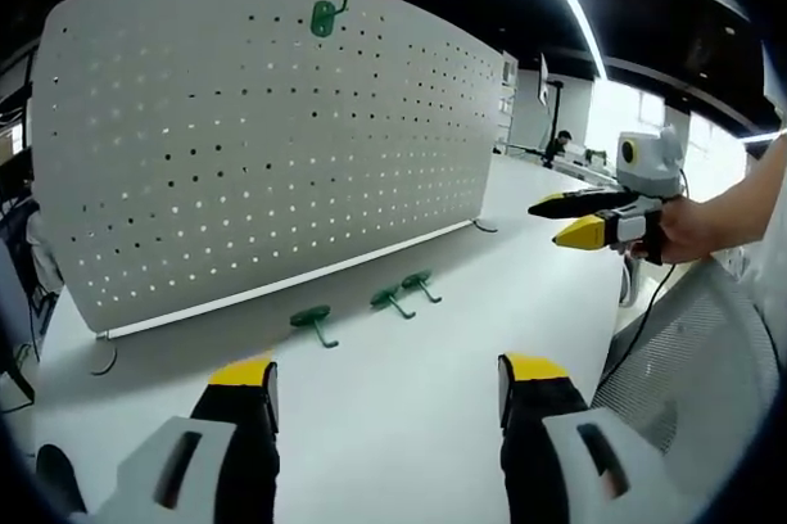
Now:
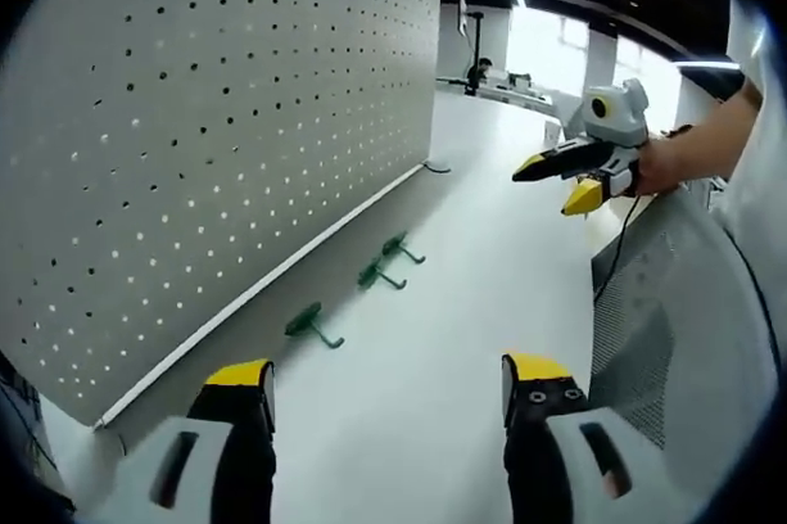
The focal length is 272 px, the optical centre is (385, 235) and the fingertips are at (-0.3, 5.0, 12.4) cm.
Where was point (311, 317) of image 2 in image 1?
[316, 317]
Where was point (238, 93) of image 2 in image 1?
[301, 119]
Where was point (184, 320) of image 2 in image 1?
[212, 285]
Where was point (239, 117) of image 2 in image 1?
[299, 138]
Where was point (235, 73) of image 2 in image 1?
[300, 103]
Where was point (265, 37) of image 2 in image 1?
[329, 78]
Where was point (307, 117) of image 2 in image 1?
[359, 152]
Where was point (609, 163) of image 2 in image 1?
[623, 208]
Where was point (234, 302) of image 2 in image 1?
[258, 289]
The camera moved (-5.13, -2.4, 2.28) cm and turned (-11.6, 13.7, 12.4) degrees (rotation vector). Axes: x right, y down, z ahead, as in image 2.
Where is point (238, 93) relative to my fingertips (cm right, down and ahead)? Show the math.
Match in image 1: (301, 119)
Lens distortion: too large to triangulate
Estimated depth ≈ 17.5 cm
Right of the camera ≈ -12.0 cm
Down from the camera ≈ -11.6 cm
Offset = (right, down, depth) - fingertips = (-12.0, -11.6, 17.5) - (-0.3, 5.0, 12.4) = (-11.7, -16.6, 5.1) cm
Between the fingers? no
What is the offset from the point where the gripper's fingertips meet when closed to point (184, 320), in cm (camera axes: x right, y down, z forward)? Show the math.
Match in image 1: (212, 285)
Lens distortion: too large to triangulate
Estimated depth ≈ 19.4 cm
Right of the camera ≈ -18.9 cm
Down from the camera ≈ 8.0 cm
Offset = (right, down, depth) - fingertips = (-18.9, 8.0, 19.4) - (-0.3, 5.0, 12.4) = (-18.6, 3.0, 7.0) cm
Between the fingers? no
